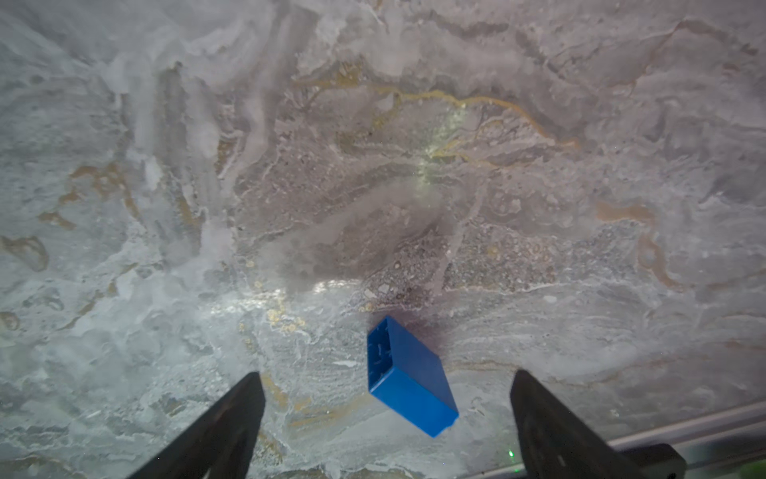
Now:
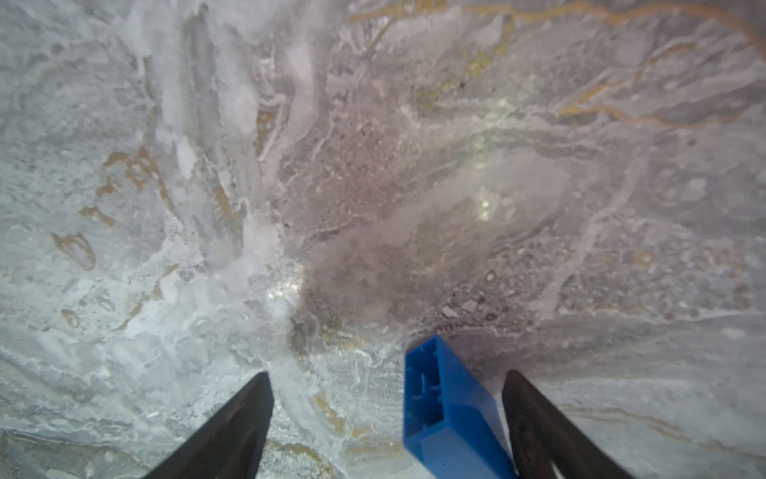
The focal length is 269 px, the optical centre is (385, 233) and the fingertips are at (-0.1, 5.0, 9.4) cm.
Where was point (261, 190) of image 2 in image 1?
[219, 201]
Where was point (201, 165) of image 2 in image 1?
[166, 179]
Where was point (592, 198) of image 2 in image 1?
[457, 211]
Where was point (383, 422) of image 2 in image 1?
[320, 392]
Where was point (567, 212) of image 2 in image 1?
[443, 219]
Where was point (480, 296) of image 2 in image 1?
[391, 281]
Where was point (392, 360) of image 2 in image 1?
[327, 336]
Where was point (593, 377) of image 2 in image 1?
[471, 337]
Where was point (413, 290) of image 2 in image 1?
[342, 278]
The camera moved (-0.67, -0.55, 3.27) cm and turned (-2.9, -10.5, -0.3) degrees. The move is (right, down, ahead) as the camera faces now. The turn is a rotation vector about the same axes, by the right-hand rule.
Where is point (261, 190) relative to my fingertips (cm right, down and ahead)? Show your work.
Same point in image 1: (219, 201)
Lens distortion: small
Without the rotation = (219, 201) rotated by (2.9, 10.5, 0.3) degrees = (280, 190)
Disparity in x = 280 − 261 = 19 px
Pixels from centre = 280 − 385 = -105 px
Depth = (focal length × move right − pixels from centre × move ahead) ÷ disparity = (269 × (-0.67) − (-105) × 3.27) ÷ 19 = (-180.23 − (-343.35)) ÷ 19 = 163.12 ÷ 19 = 8.6 cm
Right of the camera = (x − centre x) × depth ÷ focal length = (261 − 385) × 8.6 ÷ 269 = -4.0 cm
Down from the camera = (y − centre y) × depth ÷ focal length = (190 − 233) × 8.6 ÷ 269 = -1.4 cm
From the fingertips = (right, down, depth) − fingertips = (-4.0, -1.4, 8.6) − (-0.1, 5.0, 9.4) = (-3.9, -6.4, -0.8) cm
Is that point where the fingertips would close? no
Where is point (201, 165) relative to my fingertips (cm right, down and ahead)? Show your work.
Same point in image 1: (166, 179)
Lens distortion: small
Without the rotation = (166, 179) rotated by (2.9, 10.5, 0.3) degrees = (237, 171)
Disparity in x = 237 − 201 = 36 px
Pixels from centre = 237 − 385 = -148 px
Depth = (focal length × move right − pixels from centre × move ahead) ÷ disparity = (269 × (-0.67) − (-148) × 3.27) ÷ 36 = (-180.23 − (-483.96)) ÷ 36 = 303.73 ÷ 36 = 8.4 cm
Right of the camera = (x − centre x) × depth ÷ focal length = (201 − 385) × 8.4 ÷ 269 = -5.7 cm
Down from the camera = (y − centre y) × depth ÷ focal length = (165 − 233) × 8.4 ÷ 269 = -2.1 cm
From the fingertips = (right, down, depth) − fingertips = (-5.7, -2.1, 8.4) − (-0.1, 5.0, 9.4) = (-5.6, -7.1, -1.0) cm
Is that point where the fingertips would close? no
